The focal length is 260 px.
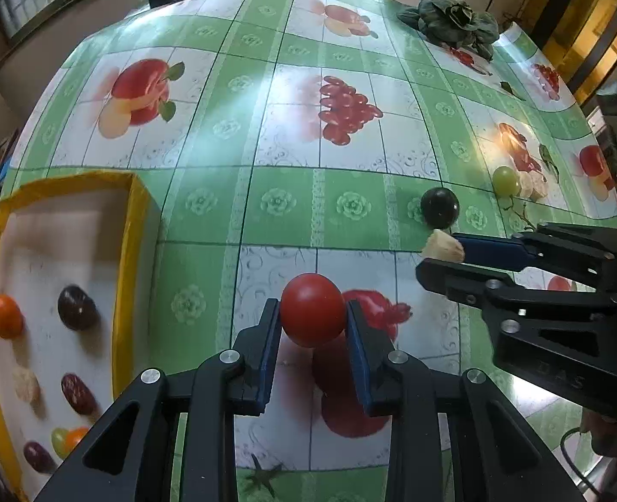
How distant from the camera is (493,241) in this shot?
128 mm

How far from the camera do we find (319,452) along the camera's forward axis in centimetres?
11.9

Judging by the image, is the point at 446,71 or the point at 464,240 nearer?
the point at 464,240

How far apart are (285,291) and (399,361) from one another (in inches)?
2.26

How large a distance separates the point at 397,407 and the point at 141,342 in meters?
0.132

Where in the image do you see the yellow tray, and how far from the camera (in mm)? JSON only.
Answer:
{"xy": [130, 239], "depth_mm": 112}

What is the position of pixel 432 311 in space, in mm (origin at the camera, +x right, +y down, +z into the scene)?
(78, 38, 152)

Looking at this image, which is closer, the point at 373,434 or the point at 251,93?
the point at 373,434

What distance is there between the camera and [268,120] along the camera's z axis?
191 mm

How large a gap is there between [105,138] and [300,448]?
270 mm

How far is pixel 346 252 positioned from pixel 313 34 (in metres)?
0.270

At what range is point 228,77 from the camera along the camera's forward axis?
7.90 inches

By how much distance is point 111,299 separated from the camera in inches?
5.29

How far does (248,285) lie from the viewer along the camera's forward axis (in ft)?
0.491

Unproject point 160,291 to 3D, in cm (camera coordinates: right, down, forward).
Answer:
(-9.1, 2.5, 14.4)

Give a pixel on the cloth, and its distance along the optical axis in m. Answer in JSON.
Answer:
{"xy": [238, 205], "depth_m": 0.166}

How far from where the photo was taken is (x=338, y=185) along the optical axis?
175mm

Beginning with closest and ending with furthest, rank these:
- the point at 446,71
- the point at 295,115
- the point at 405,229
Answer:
the point at 405,229, the point at 295,115, the point at 446,71

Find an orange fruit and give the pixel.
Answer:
(5, 316)

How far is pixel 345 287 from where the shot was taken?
6.03 inches
